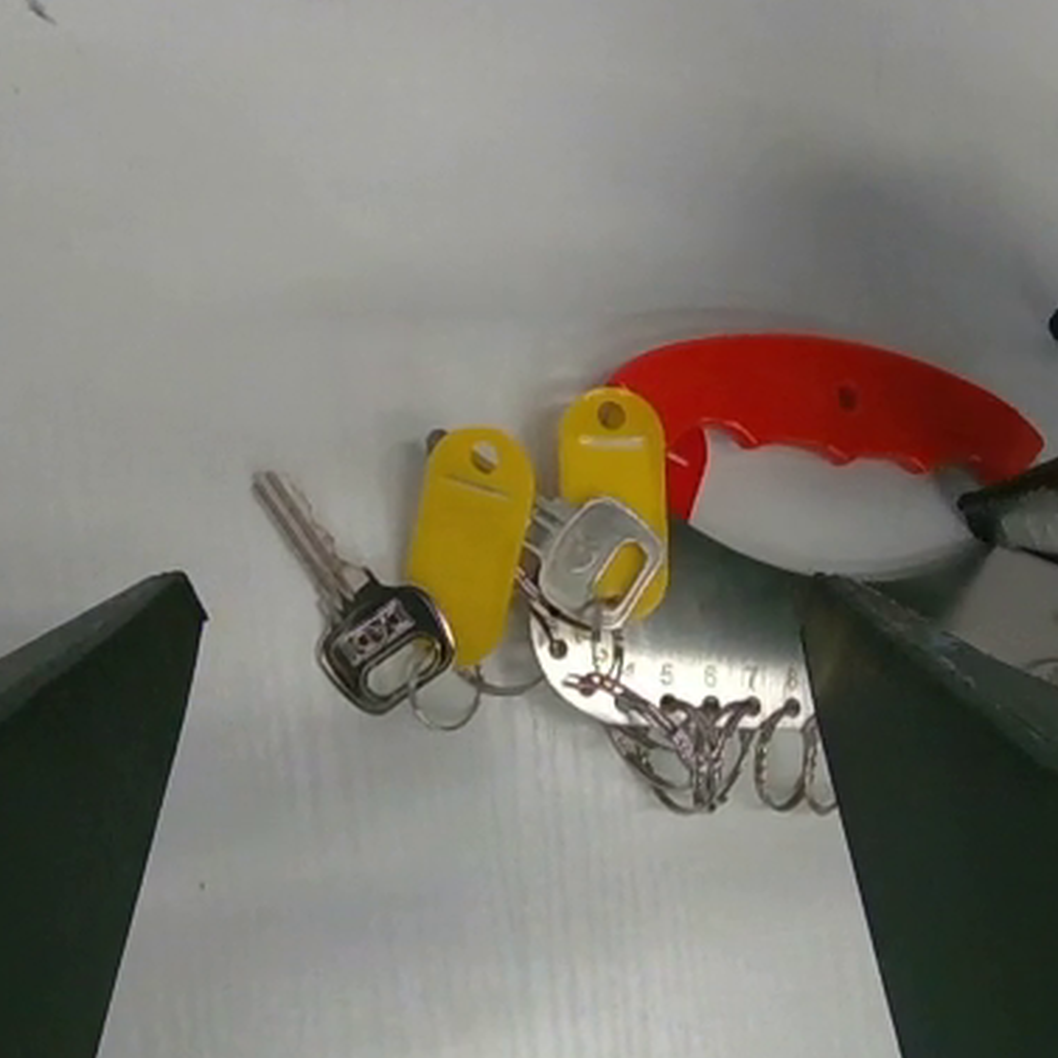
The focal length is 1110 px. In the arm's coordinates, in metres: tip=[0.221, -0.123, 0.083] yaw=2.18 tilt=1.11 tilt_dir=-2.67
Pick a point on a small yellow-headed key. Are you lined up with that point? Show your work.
Small yellow-headed key: pixel (475, 509)
Where the gripper would land, going straight down: (402, 630)
Error right in the picture ≈ 0.011 m
Error up in the picture ≈ 0.023 m
Picture right, in the arm's axes = (cos(yaw), sin(yaw)) = (cos(2.18), sin(2.18)) = (-0.572, 0.820)
Picture up, in the arm's axes = (-sin(yaw), cos(yaw)) = (-0.820, -0.572)
Move = error right × picture right + error up × picture up = 0.011 × (-0.572, 0.820) + 0.023 × (-0.820, -0.572) = (-0.025, -0.004) m
New position = tip + move = (0.221, -0.123) + (-0.025, -0.004) = (0.196, -0.127) m
Length of the move = √((-0.025)² + (-0.004)²) = 0.025 m
Lined up (within 0.02 m)? 0.025 ≥ 0.02, so no
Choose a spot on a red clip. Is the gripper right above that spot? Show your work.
Red clip: pixel (834, 397)
Where the gripper would land, going straight down: (402, 630)
Error right in the picture ≈ 0.098 m
Error up in the picture ≈ 0.055 m
Picture right, in the arm's axes = (cos(yaw), sin(yaw)) = (cos(2.18), sin(2.18)) = (-0.572, 0.820)
Picture up, in the arm's axes = (-sin(yaw), cos(yaw)) = (-0.820, -0.572)
Move = error right × picture right + error up × picture up = 0.098 × (-0.572, 0.820) + 0.055 × (-0.820, -0.572) = (-0.101, 0.049) m
New position = tip + move = (0.221, -0.123) + (-0.101, 0.049) = (0.120, -0.074) m
Length of the move = √((-0.101)² + 0.049²) = 0.112 m
Lined up (within 0.02 m)? 0.112 ≥ 0.02, so no
